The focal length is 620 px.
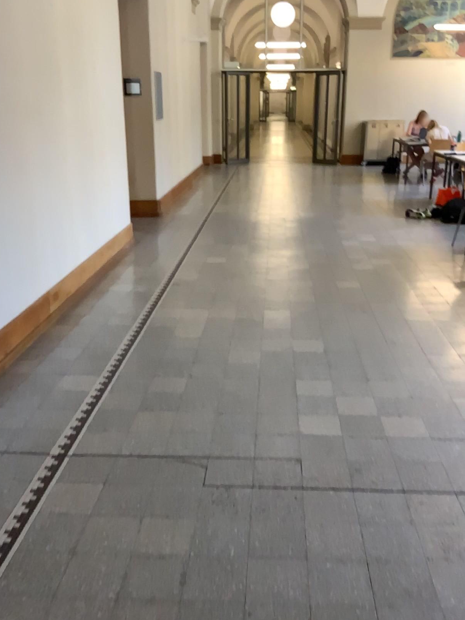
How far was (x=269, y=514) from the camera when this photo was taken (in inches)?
92.2

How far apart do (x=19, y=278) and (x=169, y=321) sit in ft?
3.45

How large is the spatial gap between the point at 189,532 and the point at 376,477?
2.68 ft

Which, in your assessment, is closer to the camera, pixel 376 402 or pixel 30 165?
pixel 376 402

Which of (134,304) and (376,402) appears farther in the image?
(134,304)

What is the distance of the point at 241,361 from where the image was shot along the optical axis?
3714 mm

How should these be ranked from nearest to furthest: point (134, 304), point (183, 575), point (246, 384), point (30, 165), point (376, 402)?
point (183, 575) → point (376, 402) → point (246, 384) → point (30, 165) → point (134, 304)

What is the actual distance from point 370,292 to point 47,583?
11.5 feet

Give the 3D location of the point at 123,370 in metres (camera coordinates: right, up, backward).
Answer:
(-0.63, -0.35, -3.58)

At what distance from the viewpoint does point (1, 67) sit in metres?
3.47

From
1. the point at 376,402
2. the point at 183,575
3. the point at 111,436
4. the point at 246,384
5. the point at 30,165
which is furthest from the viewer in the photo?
the point at 30,165

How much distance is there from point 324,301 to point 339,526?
2625 millimetres

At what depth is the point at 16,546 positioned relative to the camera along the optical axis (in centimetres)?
219

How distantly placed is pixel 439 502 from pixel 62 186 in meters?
3.37

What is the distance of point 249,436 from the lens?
289 centimetres

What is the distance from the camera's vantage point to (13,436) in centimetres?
289

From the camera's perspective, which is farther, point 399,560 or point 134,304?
point 134,304

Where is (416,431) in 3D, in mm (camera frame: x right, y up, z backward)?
(865, -567, -2906)

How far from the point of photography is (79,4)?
16.2ft

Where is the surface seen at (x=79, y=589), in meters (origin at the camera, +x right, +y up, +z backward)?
(-0.48, -0.88, -1.99)

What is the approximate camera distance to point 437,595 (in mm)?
1959

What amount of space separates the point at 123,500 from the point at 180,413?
0.73 m

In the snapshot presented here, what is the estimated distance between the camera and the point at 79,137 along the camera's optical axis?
4.96m
